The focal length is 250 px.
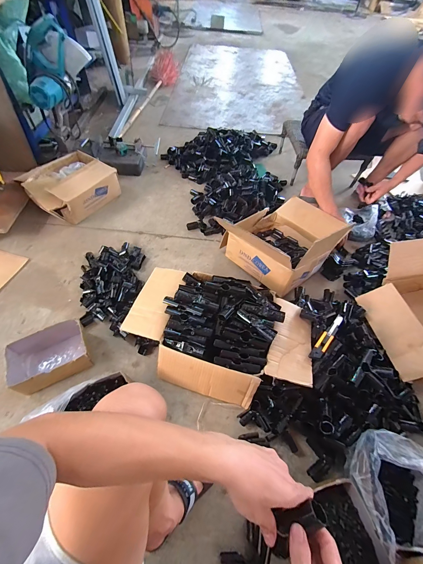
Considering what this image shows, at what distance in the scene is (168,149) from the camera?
155.8cm

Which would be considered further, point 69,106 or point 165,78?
point 165,78

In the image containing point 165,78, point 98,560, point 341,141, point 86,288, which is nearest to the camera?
point 98,560

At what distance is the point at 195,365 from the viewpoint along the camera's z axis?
0.720 m

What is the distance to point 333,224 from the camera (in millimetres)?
1075

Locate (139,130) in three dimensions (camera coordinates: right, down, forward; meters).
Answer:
(-0.499, -1.057, 1.733)

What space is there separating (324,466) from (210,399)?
34.7cm

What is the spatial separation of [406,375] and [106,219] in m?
1.359

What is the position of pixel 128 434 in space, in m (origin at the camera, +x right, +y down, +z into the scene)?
(-0.097, 0.178, 0.289)

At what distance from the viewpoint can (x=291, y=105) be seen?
2.273 meters

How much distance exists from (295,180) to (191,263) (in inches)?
35.08

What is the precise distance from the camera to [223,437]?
1.019ft

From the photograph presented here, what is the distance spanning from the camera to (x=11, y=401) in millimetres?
743

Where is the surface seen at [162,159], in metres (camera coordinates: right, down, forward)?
(-0.303, -0.764, 1.547)

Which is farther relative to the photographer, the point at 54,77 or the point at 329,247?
the point at 54,77

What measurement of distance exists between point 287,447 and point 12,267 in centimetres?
119.4

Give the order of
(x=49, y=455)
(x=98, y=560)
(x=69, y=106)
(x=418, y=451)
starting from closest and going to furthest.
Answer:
1. (x=49, y=455)
2. (x=98, y=560)
3. (x=418, y=451)
4. (x=69, y=106)

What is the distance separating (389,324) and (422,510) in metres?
0.499

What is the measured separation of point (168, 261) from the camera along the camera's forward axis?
3.574 feet

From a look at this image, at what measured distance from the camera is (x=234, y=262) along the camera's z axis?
1083 millimetres

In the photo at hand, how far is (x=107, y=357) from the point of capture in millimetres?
830

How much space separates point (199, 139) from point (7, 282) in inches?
51.01

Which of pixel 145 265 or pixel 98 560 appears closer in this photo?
pixel 98 560
